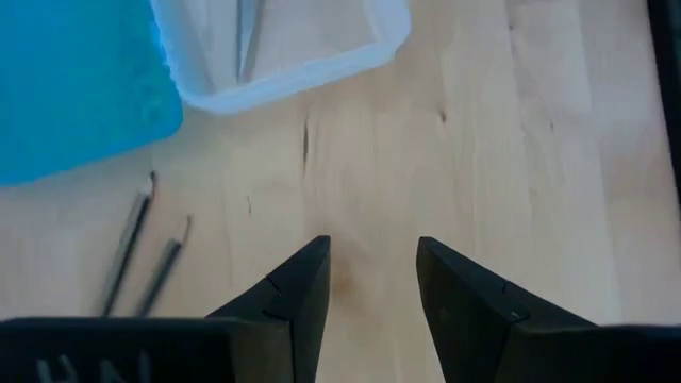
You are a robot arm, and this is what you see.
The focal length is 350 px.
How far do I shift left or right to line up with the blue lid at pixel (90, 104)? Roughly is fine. left by 17 cm
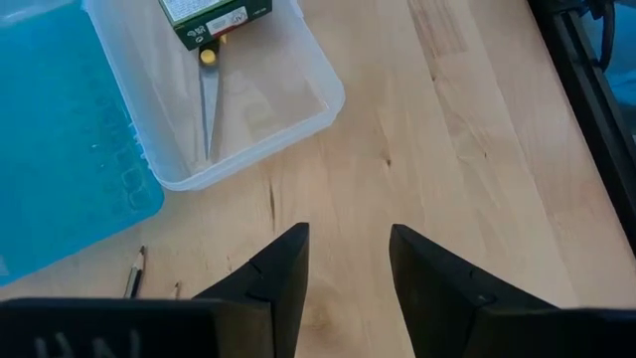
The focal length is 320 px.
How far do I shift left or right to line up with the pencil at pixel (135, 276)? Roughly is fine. left by 14 cm
